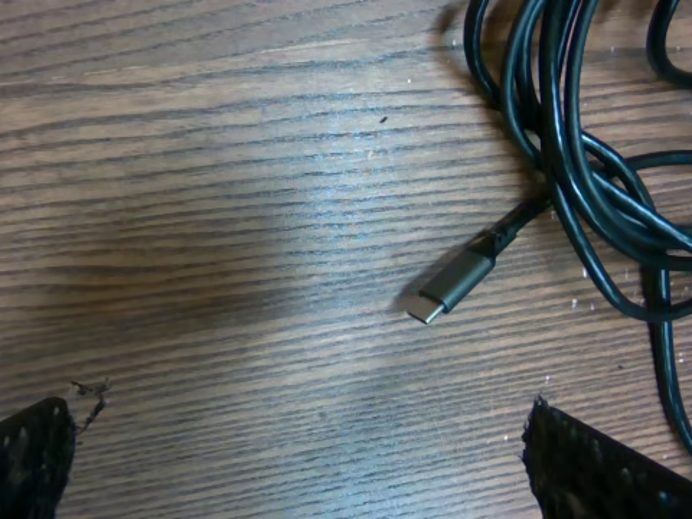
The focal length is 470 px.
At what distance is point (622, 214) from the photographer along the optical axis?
151mm

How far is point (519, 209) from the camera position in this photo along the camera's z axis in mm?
159

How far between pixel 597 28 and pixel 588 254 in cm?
7.7

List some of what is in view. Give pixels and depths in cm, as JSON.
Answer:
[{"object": "grey plug", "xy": [456, 277], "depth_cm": 14.0}]

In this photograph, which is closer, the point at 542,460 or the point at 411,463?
the point at 542,460

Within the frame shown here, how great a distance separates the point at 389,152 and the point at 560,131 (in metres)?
0.048

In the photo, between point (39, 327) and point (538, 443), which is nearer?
point (538, 443)

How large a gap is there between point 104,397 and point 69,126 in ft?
0.269

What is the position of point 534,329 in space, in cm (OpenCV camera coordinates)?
(6.3, 2.4, 16.3)

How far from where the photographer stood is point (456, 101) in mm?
153

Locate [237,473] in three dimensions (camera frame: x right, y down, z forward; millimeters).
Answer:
(-35, 68, 146)

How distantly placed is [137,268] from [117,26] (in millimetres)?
72

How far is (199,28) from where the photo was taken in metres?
0.137

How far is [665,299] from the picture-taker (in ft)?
0.537

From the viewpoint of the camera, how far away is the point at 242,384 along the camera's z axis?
0.145 meters

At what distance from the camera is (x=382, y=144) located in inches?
5.88

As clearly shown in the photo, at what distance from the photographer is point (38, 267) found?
0.131 m

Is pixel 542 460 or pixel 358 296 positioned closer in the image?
pixel 542 460
